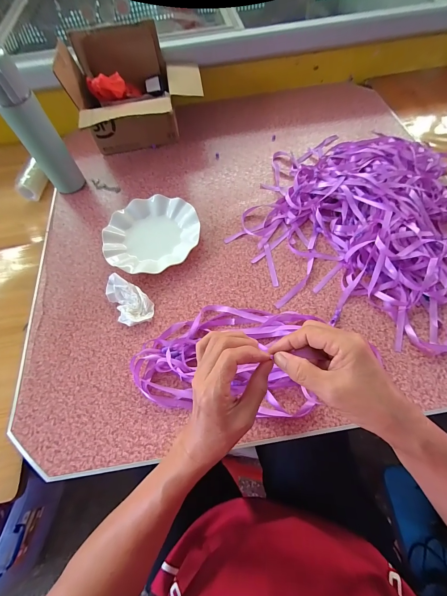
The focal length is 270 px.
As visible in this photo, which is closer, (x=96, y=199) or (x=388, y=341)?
(x=388, y=341)

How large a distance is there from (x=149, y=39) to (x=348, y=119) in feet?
1.62

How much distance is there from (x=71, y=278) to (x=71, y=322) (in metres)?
0.09

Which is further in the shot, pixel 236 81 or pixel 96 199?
pixel 236 81

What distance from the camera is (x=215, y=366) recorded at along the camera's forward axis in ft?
0.87

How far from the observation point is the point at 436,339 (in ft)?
1.32

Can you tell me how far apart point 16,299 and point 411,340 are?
2.355 ft

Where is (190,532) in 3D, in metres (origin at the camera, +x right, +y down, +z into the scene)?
(-0.050, 0.356, 0.403)

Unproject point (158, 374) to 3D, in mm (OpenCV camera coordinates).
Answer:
(-100, 117, 407)

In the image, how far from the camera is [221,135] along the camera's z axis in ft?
2.17

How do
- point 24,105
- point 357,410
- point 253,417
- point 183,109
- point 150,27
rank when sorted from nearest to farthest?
point 357,410
point 253,417
point 24,105
point 150,27
point 183,109

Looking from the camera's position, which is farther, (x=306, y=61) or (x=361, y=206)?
(x=306, y=61)

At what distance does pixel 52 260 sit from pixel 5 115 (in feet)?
0.80

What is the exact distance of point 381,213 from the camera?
476 millimetres

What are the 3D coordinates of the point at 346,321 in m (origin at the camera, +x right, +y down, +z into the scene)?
(0.198, 0.037, 0.427)

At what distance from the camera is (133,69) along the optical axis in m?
0.61

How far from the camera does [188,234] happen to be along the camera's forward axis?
509 mm

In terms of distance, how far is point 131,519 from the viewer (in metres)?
0.28

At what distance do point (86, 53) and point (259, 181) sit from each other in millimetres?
464

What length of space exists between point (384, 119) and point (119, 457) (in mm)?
902

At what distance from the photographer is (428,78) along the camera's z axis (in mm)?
743

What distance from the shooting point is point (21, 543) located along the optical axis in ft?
2.49

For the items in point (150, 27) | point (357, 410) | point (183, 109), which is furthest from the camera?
point (183, 109)
